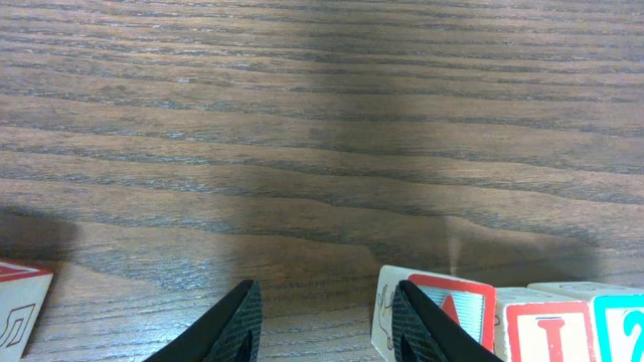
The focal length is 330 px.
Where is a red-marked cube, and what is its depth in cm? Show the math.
Position in the image: (541, 325)
Edges: (495, 324), (591, 324)
Span in pixels = 591 - 495 = 96 px
True span ≈ 3.1 cm
Depth = focal length * true span / span in pixels = 330 * 3.1 / 96 = 10.7 cm
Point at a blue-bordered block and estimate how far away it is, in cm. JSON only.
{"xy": [616, 301], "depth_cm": 10.5}
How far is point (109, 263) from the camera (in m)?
0.117
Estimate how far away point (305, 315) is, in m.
0.122
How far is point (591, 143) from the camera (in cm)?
15.0
